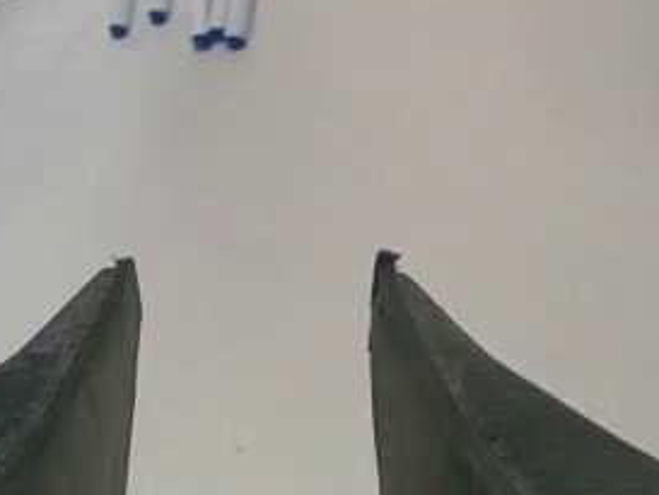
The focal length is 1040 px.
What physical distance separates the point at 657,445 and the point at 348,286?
0.421 feet

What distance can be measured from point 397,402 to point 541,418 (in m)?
0.023

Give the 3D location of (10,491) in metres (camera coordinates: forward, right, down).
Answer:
(0.073, -0.022, 0.017)

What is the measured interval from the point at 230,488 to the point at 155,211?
0.424 feet

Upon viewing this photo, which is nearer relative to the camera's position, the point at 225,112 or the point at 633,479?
the point at 633,479

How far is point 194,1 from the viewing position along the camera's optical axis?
0.479 meters

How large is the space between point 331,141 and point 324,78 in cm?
2.9

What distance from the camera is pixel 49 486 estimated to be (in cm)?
8.1

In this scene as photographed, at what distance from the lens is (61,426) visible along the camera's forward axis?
0.293 ft

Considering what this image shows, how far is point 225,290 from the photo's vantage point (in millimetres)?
442

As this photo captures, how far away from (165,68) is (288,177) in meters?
0.095

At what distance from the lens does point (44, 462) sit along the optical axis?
0.266 ft

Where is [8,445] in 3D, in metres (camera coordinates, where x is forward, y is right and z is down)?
(0.084, -0.026, 0.016)

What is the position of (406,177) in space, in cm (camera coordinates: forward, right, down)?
(40.8, 2.9, -2.8)

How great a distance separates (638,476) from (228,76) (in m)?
0.402

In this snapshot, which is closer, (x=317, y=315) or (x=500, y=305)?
(x=500, y=305)

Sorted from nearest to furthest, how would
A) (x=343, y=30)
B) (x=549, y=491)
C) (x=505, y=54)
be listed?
(x=549, y=491) < (x=505, y=54) < (x=343, y=30)

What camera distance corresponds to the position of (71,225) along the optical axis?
49.7 centimetres

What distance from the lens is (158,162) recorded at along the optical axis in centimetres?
47.7

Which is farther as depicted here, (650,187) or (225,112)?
(225,112)

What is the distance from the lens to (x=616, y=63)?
374 mm

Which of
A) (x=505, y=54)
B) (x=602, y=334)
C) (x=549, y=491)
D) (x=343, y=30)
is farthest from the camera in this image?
(x=343, y=30)

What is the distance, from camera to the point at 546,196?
0.378 m
